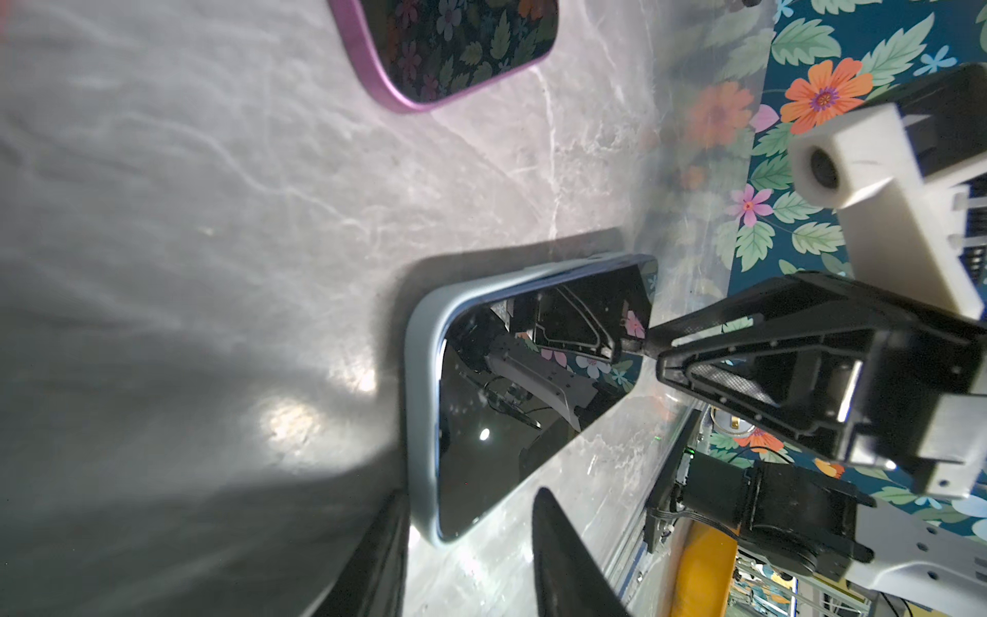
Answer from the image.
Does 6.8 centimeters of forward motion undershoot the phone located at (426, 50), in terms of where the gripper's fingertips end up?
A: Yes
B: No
B
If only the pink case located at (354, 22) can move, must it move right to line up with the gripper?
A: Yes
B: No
A
